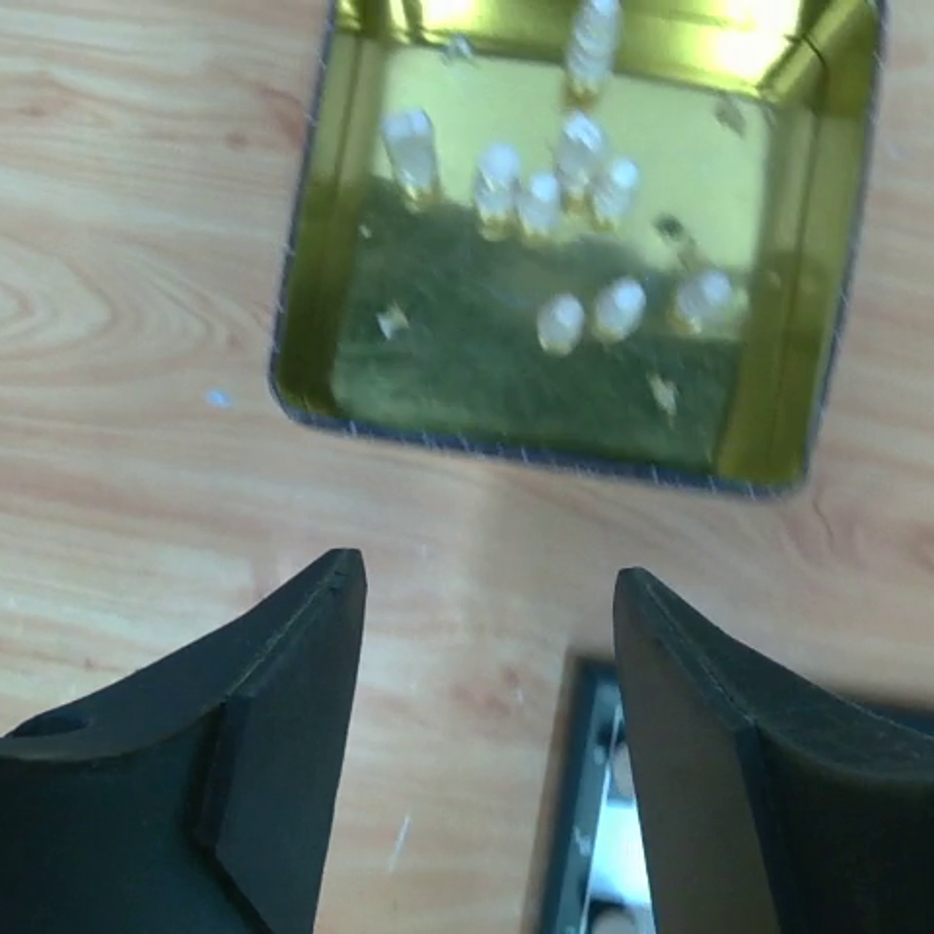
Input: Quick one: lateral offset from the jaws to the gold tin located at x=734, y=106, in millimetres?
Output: 87 right
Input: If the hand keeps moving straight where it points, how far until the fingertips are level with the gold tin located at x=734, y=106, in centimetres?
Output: 22.2
